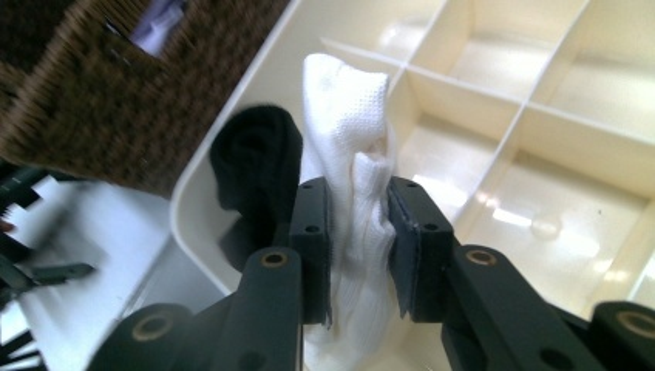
**Question:** Estimate the distance between the camera and the white rolled sock @ [348, 122]. [centimeters]
**Answer:** 8.4 centimeters

**Question:** how far is the white rolled sock @ [348, 122] from pixel [427, 187] in real life
[centimeters]
**Answer:** 11.7 centimeters

**Question:** Work out how far pixel [427, 187] is from the camera's viewpoint. [centimeters]
**Answer:** 18.8 centimeters

**Question:** Distance between pixel [201, 260] and pixel [570, 166] please
[centimeters]
**Answer:** 17.7 centimeters

